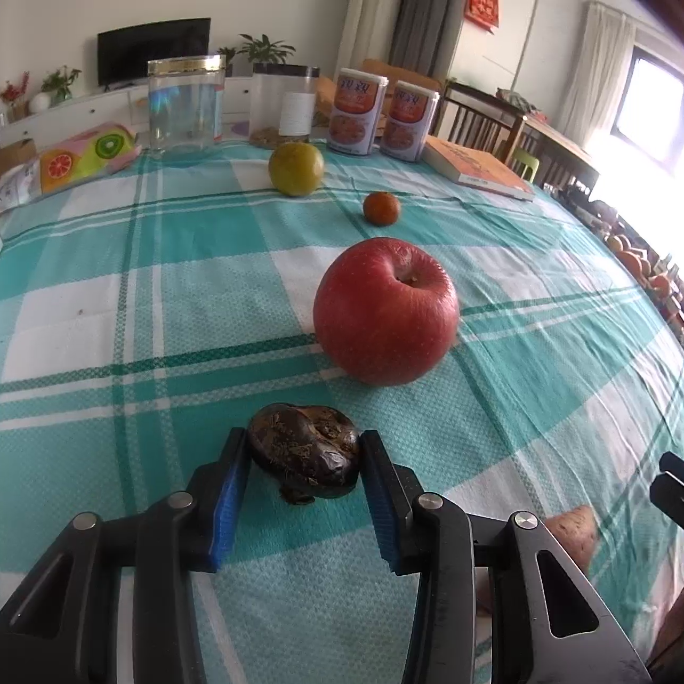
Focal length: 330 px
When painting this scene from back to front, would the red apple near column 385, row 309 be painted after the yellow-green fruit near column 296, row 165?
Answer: yes
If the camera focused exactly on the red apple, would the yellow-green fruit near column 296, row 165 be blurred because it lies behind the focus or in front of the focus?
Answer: behind the focus
